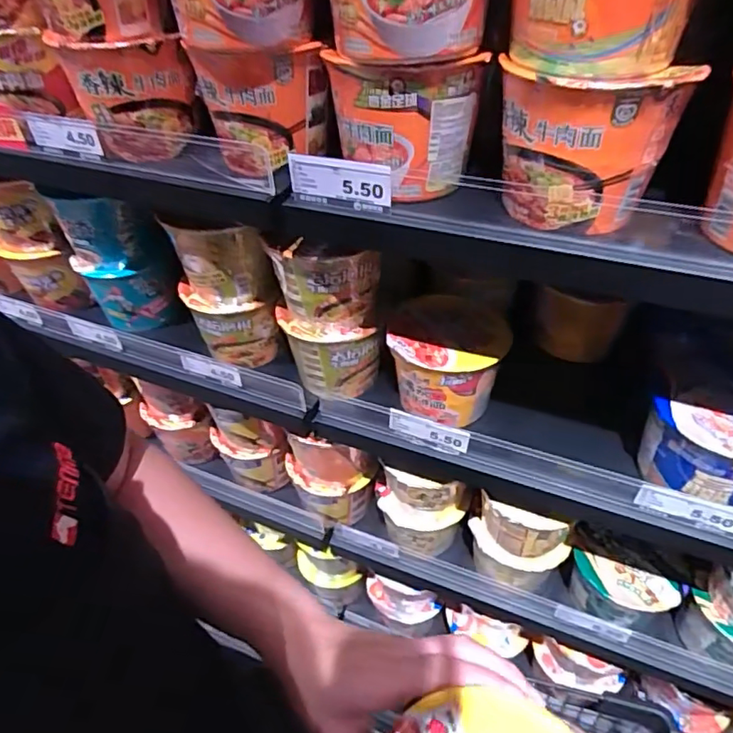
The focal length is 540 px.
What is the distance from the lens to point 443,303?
0.63 meters

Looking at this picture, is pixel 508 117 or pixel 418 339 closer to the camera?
pixel 508 117

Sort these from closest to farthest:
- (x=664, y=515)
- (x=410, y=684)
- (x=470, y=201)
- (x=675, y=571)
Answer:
(x=410, y=684) < (x=470, y=201) < (x=664, y=515) < (x=675, y=571)

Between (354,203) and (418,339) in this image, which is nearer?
(354,203)

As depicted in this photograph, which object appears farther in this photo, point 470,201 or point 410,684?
point 470,201

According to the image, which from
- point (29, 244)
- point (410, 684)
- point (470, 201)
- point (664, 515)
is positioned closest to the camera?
point (410, 684)

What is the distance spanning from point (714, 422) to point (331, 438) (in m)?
0.40

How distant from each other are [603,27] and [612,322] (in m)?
0.38

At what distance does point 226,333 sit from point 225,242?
12.7 cm

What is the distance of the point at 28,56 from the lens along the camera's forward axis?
52.1cm

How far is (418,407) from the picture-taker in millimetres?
618

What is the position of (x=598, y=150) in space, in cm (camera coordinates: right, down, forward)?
(15.7, -14.6, 36.5)

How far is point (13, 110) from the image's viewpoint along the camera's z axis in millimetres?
539

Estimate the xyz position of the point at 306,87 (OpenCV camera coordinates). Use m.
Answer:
(-0.051, -0.238, 0.462)

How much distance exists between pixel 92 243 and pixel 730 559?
782 millimetres

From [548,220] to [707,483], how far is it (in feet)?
0.96

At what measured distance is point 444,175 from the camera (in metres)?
0.46

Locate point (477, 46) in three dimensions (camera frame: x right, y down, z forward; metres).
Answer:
(0.081, -0.234, 0.395)

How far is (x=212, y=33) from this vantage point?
0.41 meters

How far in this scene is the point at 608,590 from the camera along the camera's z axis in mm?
643

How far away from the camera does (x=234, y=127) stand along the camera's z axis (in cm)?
48.2

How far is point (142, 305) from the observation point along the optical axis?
738 millimetres

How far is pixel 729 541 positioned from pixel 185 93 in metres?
0.67
